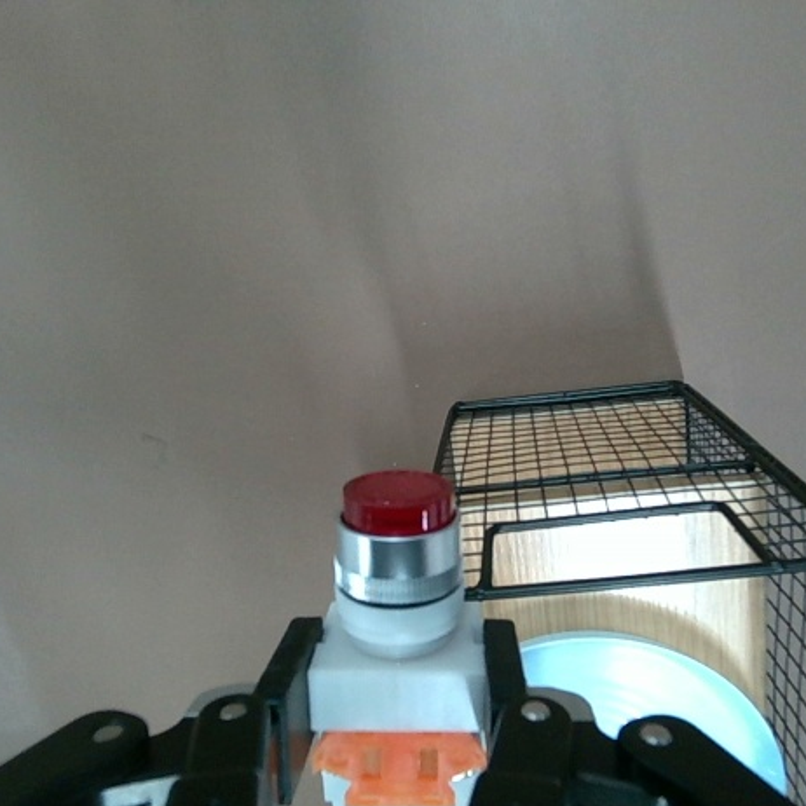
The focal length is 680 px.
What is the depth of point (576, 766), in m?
0.108
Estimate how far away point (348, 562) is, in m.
0.138
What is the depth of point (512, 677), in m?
0.132
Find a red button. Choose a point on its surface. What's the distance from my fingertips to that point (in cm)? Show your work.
Where the fingertips would meet: at (401, 681), depth ≈ 16.4 cm
Red button: at (389, 505), depth ≈ 13.5 cm
Ahead = object depth − fingertip depth = 13.5 − 16.4 = -2.9 cm
Right of the fingertips ≈ 0.0 cm
Down from the fingertips ≈ -4.7 cm
Total distance = √(ahead² + right² + down²) = √((-2.9)² + 0.0² + (-4.7)²) = 5.5 cm
